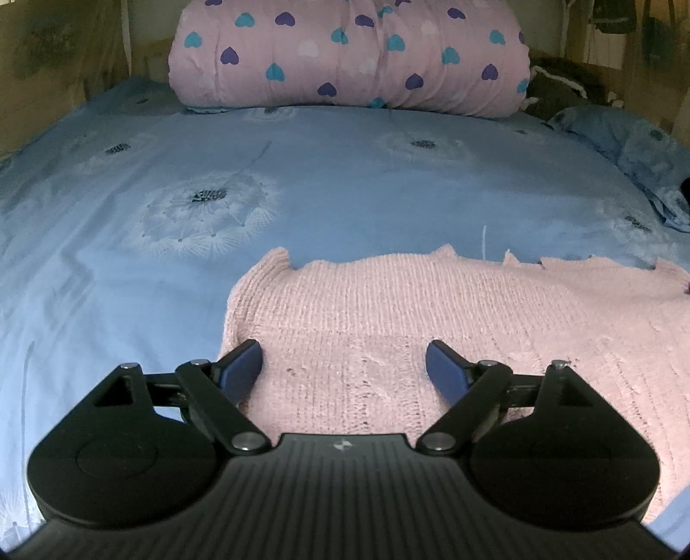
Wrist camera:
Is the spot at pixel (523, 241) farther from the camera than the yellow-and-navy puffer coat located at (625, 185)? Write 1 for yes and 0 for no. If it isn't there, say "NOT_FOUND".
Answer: NOT_FOUND
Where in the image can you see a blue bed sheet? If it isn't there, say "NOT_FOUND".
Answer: (302, 181)
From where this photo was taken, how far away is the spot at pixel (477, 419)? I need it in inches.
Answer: The distance from the camera to the spot at pixel (477, 419) is 2.7 inches.
